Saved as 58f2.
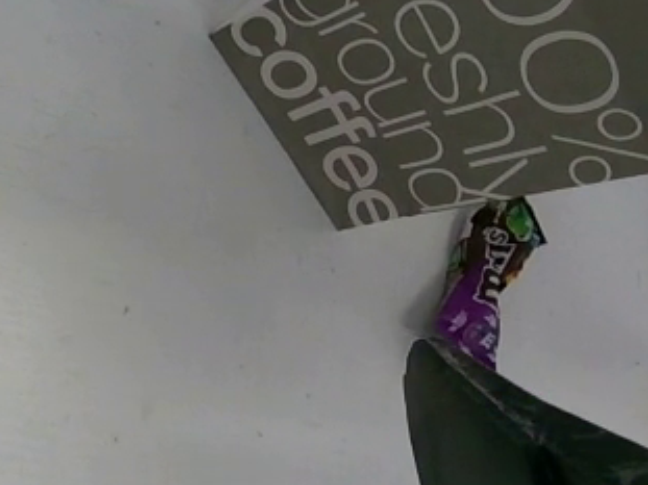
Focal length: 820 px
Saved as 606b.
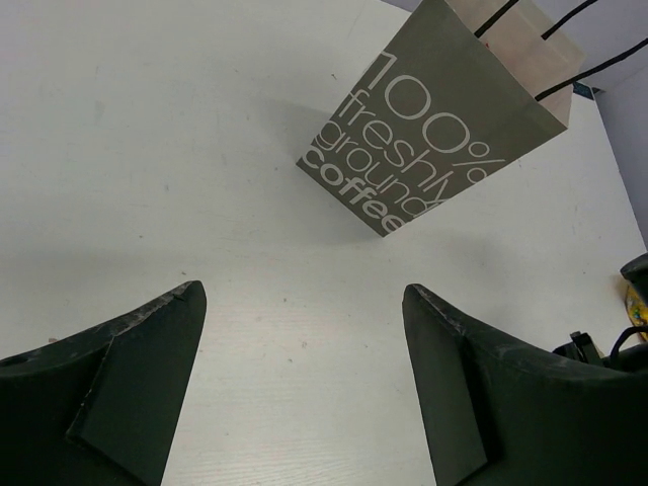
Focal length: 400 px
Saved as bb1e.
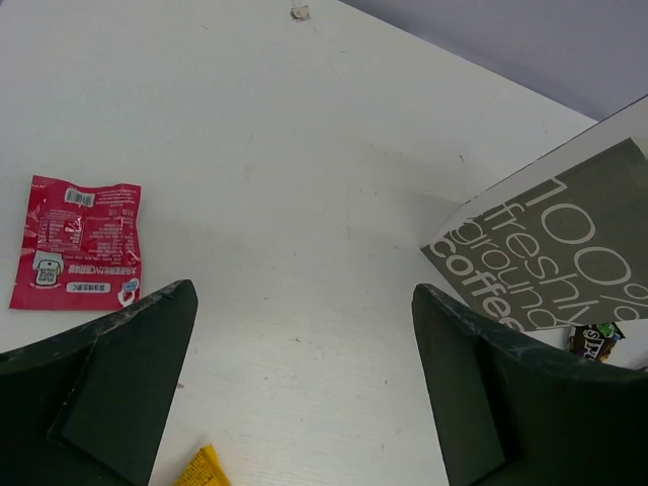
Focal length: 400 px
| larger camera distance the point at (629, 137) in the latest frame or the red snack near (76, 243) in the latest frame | red snack near (76, 243) in the latest frame |
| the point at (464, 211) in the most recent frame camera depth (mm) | 417 |
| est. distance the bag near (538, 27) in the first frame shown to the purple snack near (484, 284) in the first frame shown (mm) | 208 |
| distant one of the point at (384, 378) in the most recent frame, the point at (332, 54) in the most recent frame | point at (332, 54) in the most recent frame |
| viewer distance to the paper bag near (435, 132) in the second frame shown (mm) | 306 |
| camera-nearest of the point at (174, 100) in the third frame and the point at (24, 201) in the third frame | point at (24, 201) in the third frame |
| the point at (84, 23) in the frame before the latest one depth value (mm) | 377 |
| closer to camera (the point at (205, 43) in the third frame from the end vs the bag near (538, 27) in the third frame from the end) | bag near (538, 27) in the third frame from the end |
